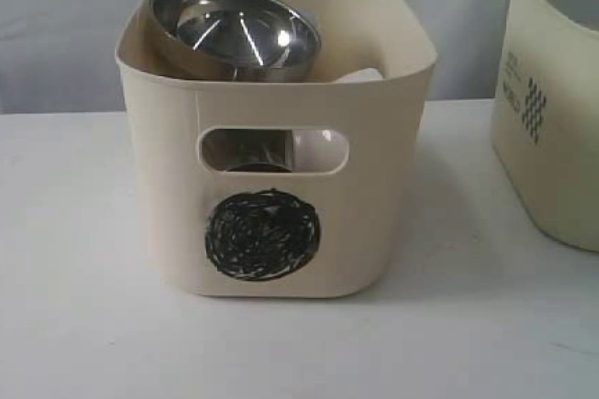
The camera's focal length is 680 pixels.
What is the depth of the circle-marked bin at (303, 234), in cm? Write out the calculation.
True size ≈ 14.8 cm
Edges: (133, 142), (414, 142)
Size in pixels = 414 - 133 = 281 px
Depth = focal length · true size / size in pixels = 680 · 14.8 / 281 = 35.8 cm
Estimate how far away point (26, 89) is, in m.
0.720
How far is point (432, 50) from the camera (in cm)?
35.1
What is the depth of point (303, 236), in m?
0.379
